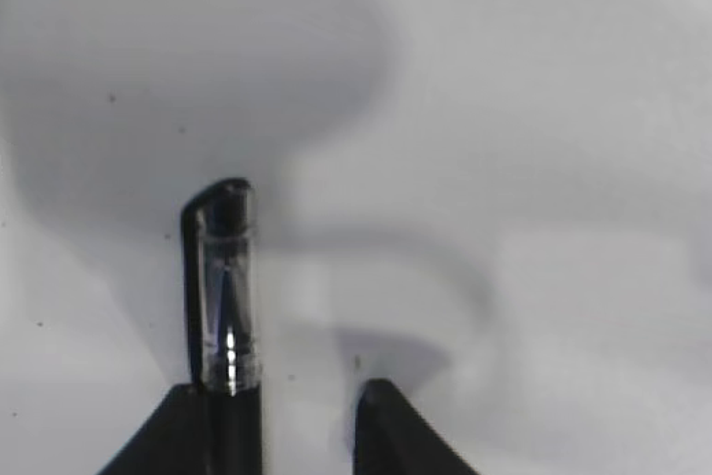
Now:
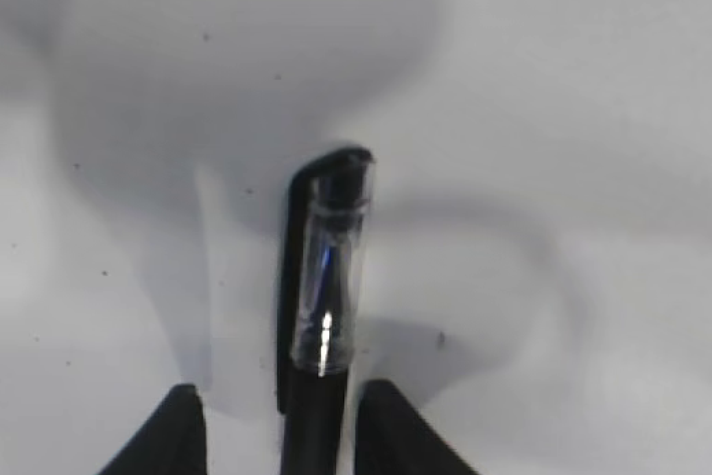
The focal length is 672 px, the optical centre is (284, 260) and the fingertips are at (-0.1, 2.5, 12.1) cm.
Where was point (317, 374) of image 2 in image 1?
[229, 393]
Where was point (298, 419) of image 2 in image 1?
[216, 439]
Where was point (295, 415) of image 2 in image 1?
[213, 435]
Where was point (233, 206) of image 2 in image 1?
[149, 238]
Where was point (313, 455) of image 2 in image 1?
[237, 472]
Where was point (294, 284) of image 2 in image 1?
[196, 310]
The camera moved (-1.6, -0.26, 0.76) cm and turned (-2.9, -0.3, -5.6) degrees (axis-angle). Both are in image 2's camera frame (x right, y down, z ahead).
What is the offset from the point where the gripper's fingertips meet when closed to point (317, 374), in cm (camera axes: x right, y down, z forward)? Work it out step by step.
Same point in image 1: (229, 393)
Lens distortion: small
With the camera's turn undone = (229, 393) rotated by (2.9, 0.3, 5.6) degrees = (222, 352)
Disparity in x = 222 - 317 = -95 px
Pixels from centre = 222 - 284 = -62 px
Depth = (focal length * move right - pixels from centre * move ahead) / disparity = (672 * (-1.6) - (-62) * 0.76) / (-95) = (-1075.2 - (-47.12)) / (-95) = -1028.08 / (-95) = 10.8 cm
Right of the camera = (x - centre x) * depth / focal length = (317 - 284) * 10.8 / 672 = 0.5 cm
Down from the camera = (y - centre y) * depth / focal length = (374 - 260) * 10.8 / 672 = 1.8 cm
Offset = (right, down, depth) - fingertips = (0.5, 1.8, 10.8) - (-0.1, 2.5, 12.1) = (0.6, -0.7, -1.3) cm
Between the fingers? maybe
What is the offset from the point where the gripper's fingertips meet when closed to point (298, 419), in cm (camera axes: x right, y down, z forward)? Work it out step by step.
Same point in image 1: (216, 439)
Lens distortion: small
With the camera's turn undone = (216, 439) rotated by (2.9, 0.3, 5.6) degrees = (205, 396)
Disparity in x = 205 - 298 = -93 px
Pixels from centre = 205 - 284 = -79 px
Depth = (focal length * move right - pixels from centre * move ahead) / disparity = (672 * (-1.6) - (-79) * 0.76) / (-93) = (-1075.2 - (-60.04)) / (-93) = -1015.16 / (-93) = 10.9 cm
Right of the camera = (x - centre x) * depth / focal length = (298 - 284) * 10.9 / 672 = 0.2 cm
Down from the camera = (y - centre y) * depth / focal length = (419 - 260) * 10.9 / 672 = 2.6 cm
Offset = (right, down, depth) - fingertips = (0.2, 2.6, 10.9) - (-0.1, 2.5, 12.1) = (0.3, 0.1, -1.2) cm
Between the fingers? yes
